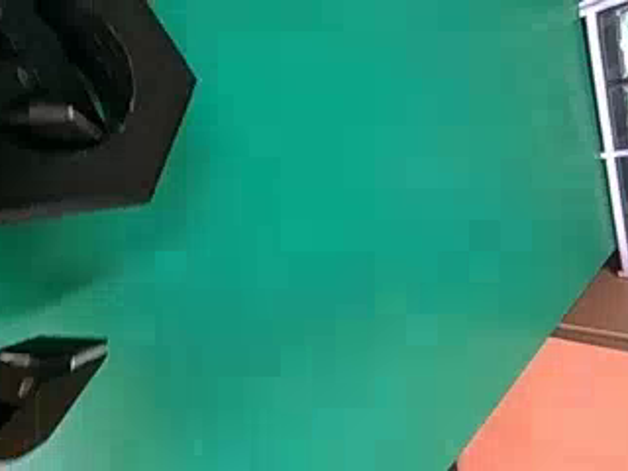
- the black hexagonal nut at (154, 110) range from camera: 5.8 in
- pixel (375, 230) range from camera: 11.2 in
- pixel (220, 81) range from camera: 8.5 in
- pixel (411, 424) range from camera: 12.1 in
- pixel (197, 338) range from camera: 8.1 in
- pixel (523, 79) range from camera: 16.0 in
